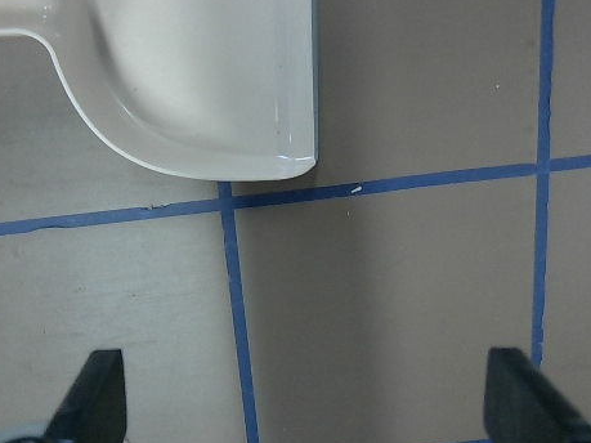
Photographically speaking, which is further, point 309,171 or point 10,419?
point 10,419

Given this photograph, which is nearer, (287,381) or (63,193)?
(63,193)

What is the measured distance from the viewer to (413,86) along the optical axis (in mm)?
437

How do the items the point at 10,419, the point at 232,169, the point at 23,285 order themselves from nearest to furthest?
1. the point at 232,169
2. the point at 23,285
3. the point at 10,419

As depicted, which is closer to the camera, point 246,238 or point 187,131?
point 187,131

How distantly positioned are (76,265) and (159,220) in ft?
0.23

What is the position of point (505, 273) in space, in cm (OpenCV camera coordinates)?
(16.6, 4.1, 48.7)

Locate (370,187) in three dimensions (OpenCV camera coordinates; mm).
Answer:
(56, -26, 455)

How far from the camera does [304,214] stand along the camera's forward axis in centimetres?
45.5

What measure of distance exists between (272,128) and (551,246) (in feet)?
0.79

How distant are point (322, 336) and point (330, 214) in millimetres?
101

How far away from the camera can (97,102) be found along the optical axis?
37.8cm

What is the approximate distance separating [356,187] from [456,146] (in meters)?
0.08

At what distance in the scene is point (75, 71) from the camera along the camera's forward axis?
363mm

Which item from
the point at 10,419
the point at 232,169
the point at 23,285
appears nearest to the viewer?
the point at 232,169

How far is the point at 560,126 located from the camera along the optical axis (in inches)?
18.02

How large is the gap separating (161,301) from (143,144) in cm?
13.0

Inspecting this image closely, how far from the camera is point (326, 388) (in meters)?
0.50

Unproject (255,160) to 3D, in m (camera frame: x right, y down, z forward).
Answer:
(-0.029, -0.044, 0.433)

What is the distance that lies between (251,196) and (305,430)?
0.21m

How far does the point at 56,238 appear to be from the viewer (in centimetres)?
43.9

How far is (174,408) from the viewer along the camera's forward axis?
1.603ft

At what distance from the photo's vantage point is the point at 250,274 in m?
0.46
